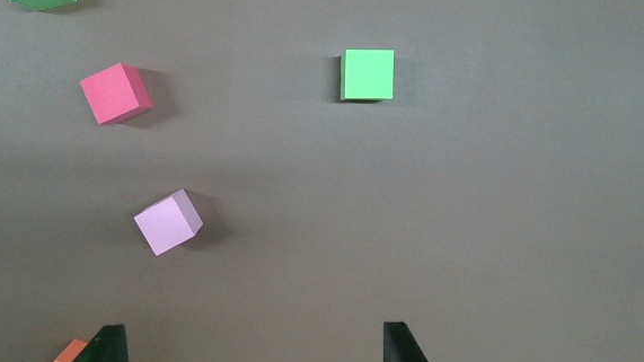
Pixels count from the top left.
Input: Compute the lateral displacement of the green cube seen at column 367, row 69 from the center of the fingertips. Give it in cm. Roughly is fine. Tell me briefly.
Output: Roughly 12 cm to the right for the green cube seen at column 367, row 69.
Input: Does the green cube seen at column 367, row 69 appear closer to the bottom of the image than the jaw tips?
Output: No.
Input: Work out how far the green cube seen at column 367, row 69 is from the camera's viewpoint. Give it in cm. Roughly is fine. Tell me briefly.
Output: It's roughly 54 cm from the lens.
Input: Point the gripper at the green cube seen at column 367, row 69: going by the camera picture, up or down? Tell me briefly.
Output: Move up in the image.
